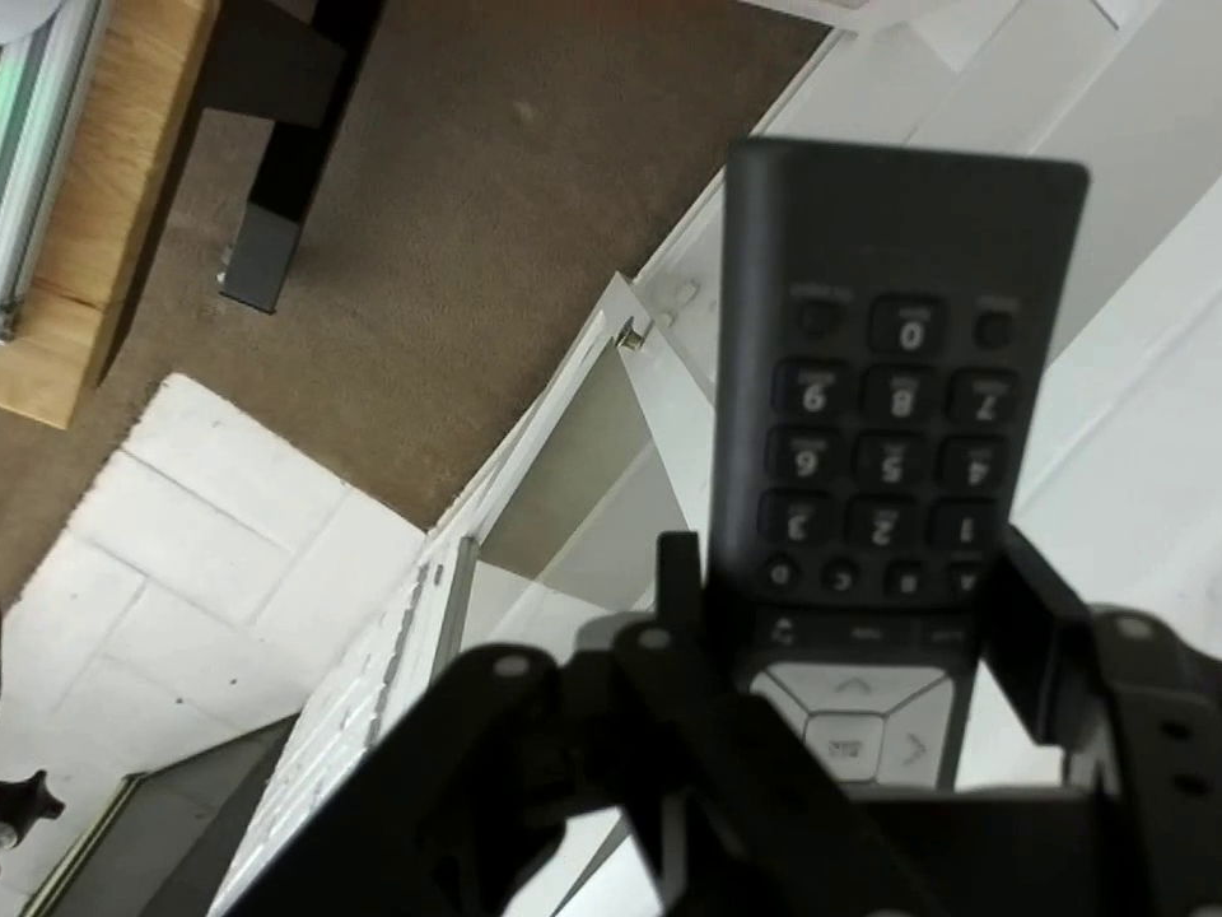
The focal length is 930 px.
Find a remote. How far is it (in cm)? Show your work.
Location: (895, 246)
Edges: (714, 454), (1016, 478)
Span in pixels = sqrt((1016 - 714)^2 + (478 - 454)^2) = 303 px
Physical span ≈ 4.5 cm
Distance from the camera = focal length * physical span / span in pixels = 930 * 4.5 / 303 = 13.8 cm
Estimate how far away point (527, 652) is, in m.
0.120
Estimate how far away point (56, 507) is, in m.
1.452
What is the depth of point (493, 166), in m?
1.387
